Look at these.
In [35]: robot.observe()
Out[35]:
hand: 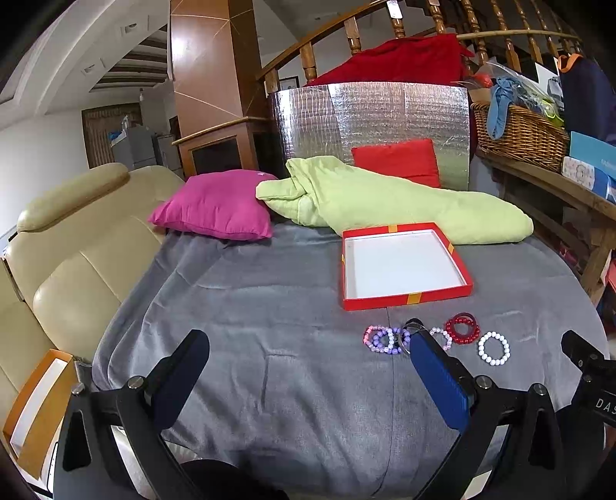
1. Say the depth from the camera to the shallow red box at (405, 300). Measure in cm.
around 41.3 cm
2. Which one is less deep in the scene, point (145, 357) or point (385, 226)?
point (145, 357)
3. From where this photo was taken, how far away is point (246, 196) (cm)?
around 69.8 cm
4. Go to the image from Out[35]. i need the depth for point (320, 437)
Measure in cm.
around 24.0 cm
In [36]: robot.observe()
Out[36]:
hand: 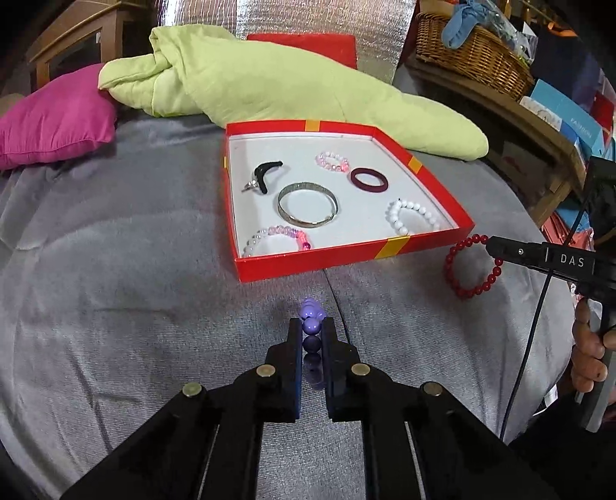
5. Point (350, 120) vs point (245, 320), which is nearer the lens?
point (245, 320)
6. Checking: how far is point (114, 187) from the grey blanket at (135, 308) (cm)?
around 21.3 cm
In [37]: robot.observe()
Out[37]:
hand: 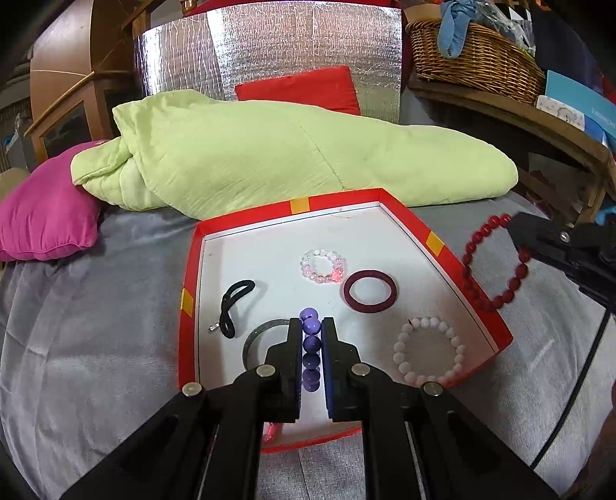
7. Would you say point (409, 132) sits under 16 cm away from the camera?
no
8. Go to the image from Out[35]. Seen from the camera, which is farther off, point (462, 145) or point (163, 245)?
point (462, 145)
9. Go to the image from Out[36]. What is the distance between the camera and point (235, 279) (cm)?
around 18.0 cm
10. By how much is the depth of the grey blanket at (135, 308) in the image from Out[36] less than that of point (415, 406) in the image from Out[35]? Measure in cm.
10.3 cm
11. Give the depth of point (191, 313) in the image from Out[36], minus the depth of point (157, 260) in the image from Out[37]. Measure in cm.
-13.2 cm
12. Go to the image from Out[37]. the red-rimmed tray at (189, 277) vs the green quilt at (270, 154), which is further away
the green quilt
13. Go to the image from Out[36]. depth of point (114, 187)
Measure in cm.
around 23.4 cm
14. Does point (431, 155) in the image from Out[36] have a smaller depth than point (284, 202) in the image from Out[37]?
no
